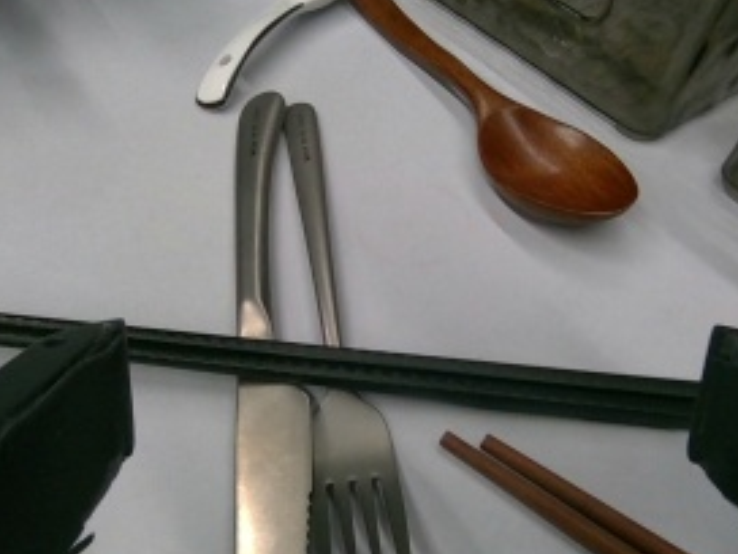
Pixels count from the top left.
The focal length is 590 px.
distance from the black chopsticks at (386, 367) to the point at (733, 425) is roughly 9.3cm
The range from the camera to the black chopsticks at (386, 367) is 16.2cm.
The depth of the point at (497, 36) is 26.3cm.
